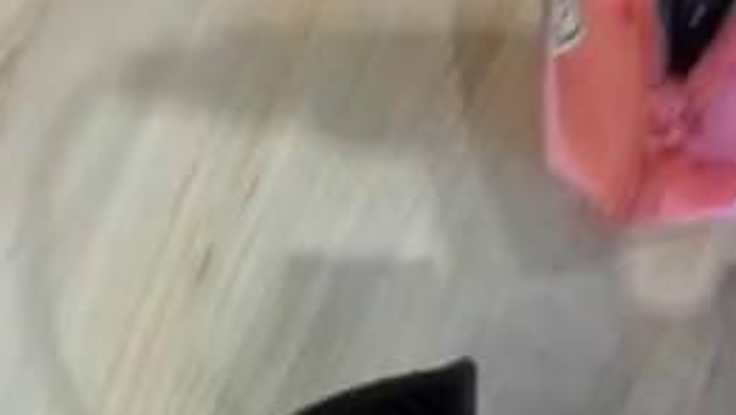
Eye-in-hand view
depth at the spot at pixel column 427, row 23: 0.343 m
depth at the spot at pixel column 618, row 343: 0.339 m
depth at the spot at pixel column 483, row 227: 0.342 m
